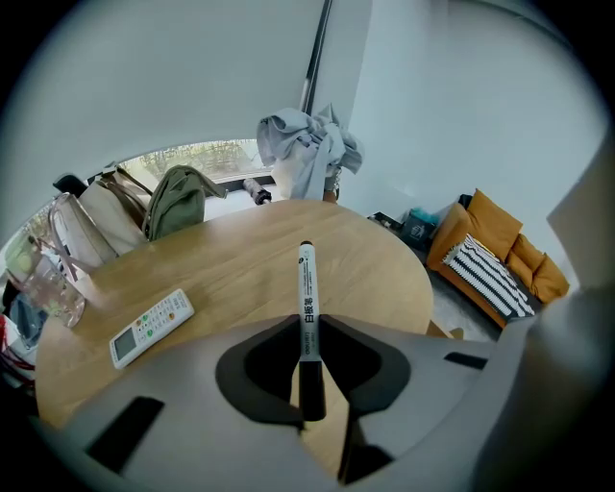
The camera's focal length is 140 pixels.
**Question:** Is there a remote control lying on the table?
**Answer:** Yes, there is.

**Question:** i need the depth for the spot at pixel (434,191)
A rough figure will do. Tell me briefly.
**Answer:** About 103 cm from the camera.

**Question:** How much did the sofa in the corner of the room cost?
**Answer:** I can't tell the sofa's price from what I can see.

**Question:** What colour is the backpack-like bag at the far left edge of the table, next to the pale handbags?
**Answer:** That bag is olive green.

